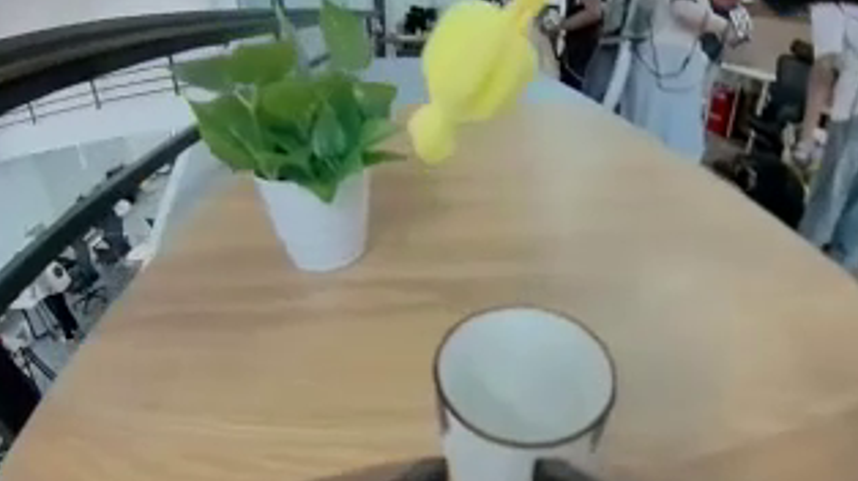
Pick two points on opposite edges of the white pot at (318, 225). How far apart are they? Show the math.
Actual span ≈ 9.0 cm
Edge pixels: (273, 228), (368, 219)
Span in pixels = √((368 − 273)² + (228 − 219)²) = 95 px
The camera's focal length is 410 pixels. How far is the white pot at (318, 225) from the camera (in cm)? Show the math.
Distance from the camera = focal length × actual span / span in pixels = 410 × 9.0 / 95 = 38.8 cm
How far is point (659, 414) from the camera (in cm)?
26.3
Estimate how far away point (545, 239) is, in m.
0.461
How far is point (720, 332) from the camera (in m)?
0.333
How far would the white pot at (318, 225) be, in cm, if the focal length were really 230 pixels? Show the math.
Distance from the camera = focal length × actual span / span in pixels = 230 × 9.0 / 95 = 21.8 cm
